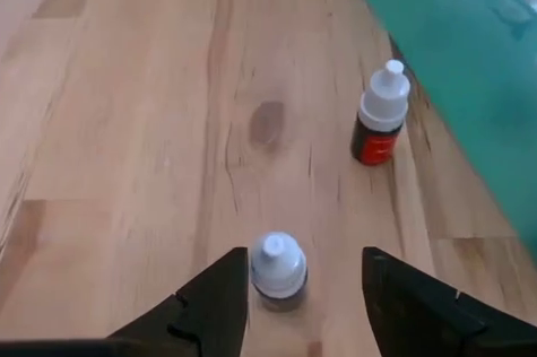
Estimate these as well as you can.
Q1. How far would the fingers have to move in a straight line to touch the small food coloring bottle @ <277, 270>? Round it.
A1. Approximately 1 centimeter.

